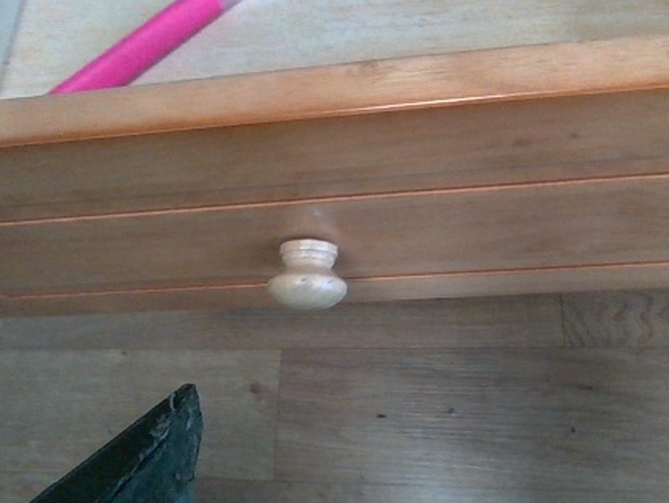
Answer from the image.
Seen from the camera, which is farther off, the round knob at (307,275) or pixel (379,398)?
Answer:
Pixel (379,398)
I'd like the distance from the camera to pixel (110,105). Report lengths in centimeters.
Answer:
14.9 cm
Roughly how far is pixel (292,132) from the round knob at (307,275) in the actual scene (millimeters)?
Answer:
60 mm
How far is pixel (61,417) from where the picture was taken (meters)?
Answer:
0.579 m
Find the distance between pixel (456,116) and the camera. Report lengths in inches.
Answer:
5.3 in
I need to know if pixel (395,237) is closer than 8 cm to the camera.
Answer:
No
